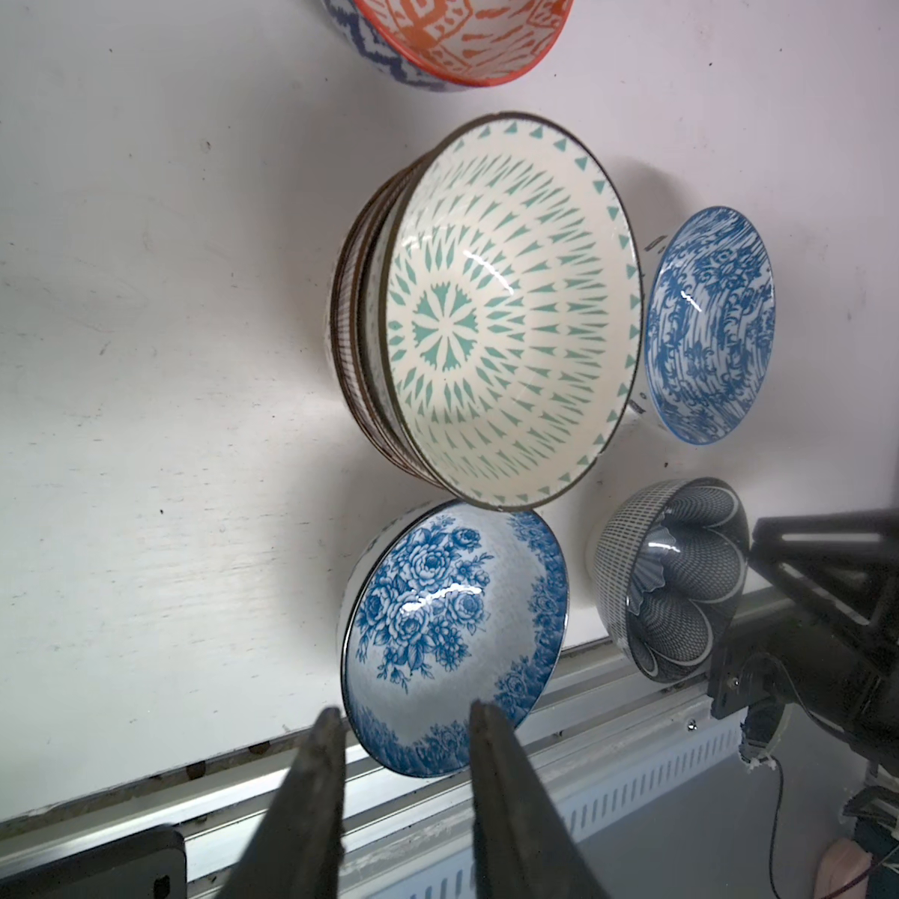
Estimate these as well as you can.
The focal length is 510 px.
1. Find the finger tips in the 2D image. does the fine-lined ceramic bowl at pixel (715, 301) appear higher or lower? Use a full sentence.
In the 2D image, the fine-lined ceramic bowl at pixel (715, 301) appears higher than the finger tips.
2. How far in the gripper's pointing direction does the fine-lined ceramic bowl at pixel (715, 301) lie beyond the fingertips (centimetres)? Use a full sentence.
Along where the gripper points, the separation between its tips and the fine-lined ceramic bowl at pixel (715, 301) is 25.4 centimetres.
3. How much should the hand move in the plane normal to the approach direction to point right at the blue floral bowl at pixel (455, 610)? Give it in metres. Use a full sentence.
To line the gripper up with the blue floral bowl at pixel (455, 610) in its own frame, it should move 0.022 metres to the right and 0.108 metres down.
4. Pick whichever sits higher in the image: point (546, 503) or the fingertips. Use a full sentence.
In the image, point (546, 503) appears higher than the fingertips.
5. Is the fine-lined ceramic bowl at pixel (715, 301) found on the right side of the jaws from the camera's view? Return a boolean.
true
